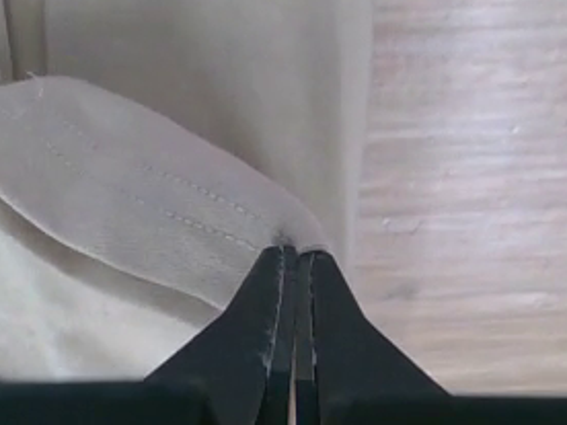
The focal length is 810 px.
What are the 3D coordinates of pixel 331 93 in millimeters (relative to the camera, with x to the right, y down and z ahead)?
(13, -32, 217)

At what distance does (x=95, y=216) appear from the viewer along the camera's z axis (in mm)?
161

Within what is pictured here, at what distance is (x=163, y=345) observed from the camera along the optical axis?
0.200 meters

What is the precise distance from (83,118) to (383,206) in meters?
0.097

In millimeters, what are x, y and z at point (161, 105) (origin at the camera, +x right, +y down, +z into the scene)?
(-33, -29, 219)

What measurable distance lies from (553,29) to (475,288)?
0.267ft

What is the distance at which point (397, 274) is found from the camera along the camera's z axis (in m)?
0.245

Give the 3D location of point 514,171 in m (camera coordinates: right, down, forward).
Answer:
(0.068, -0.012, 0.232)

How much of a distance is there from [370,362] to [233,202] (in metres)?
0.074

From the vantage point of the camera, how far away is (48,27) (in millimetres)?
213

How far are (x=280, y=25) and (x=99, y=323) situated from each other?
8.8 cm

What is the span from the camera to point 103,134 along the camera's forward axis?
0.556ft

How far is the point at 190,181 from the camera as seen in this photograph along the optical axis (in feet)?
0.533

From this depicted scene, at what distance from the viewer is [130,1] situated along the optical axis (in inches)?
8.27

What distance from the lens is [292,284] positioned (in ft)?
0.396

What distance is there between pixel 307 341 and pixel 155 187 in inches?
2.91

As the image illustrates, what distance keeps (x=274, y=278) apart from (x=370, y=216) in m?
0.117

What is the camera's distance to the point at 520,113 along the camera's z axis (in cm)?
22.5
